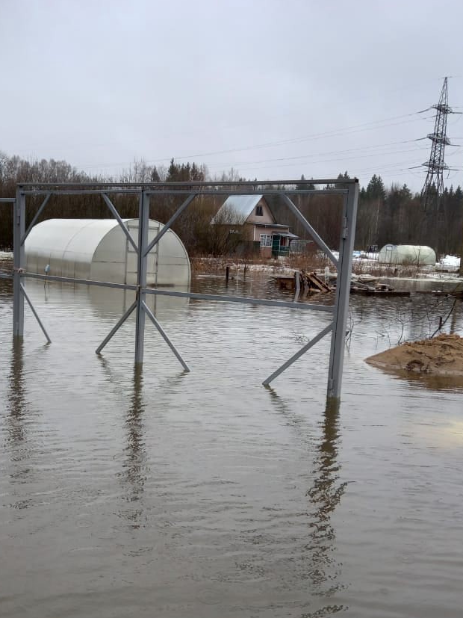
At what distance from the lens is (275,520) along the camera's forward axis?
15.8 feet

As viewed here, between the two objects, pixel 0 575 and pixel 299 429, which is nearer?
pixel 0 575

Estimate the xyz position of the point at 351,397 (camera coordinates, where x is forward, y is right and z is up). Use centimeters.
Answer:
(898, 146, -109)

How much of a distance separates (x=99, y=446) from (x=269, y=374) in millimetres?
4423

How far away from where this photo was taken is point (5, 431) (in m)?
6.42

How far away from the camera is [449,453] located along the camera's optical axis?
670cm

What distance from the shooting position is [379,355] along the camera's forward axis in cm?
1211

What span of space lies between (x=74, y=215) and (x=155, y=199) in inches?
210

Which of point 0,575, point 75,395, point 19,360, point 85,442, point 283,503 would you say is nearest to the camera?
point 0,575

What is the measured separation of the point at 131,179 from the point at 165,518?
185 ft

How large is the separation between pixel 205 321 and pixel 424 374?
6.42m

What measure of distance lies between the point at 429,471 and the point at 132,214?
1317 inches

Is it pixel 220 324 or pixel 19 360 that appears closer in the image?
pixel 19 360

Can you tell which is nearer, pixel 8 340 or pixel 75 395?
pixel 75 395

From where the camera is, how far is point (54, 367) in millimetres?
9649

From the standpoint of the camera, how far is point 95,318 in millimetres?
15411

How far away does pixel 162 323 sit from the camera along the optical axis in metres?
16.0

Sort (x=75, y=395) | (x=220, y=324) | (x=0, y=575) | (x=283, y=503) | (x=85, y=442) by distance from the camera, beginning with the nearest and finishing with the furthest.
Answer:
(x=0, y=575) < (x=283, y=503) < (x=85, y=442) < (x=75, y=395) < (x=220, y=324)

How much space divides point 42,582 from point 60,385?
5.03 metres

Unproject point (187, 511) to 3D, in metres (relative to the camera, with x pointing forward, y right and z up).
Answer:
(4.84, -0.29, -1.36)

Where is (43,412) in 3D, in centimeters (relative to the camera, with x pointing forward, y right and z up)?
(719, -188, -104)

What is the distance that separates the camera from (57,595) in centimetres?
357

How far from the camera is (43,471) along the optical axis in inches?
214
